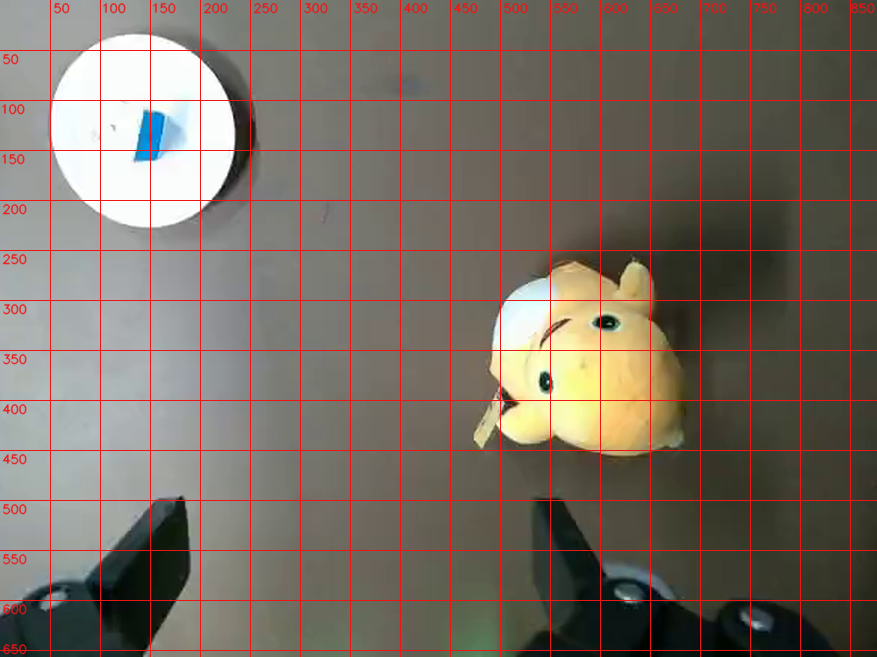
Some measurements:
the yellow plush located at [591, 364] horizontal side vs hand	Right.
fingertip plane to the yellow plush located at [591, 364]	238 mm.
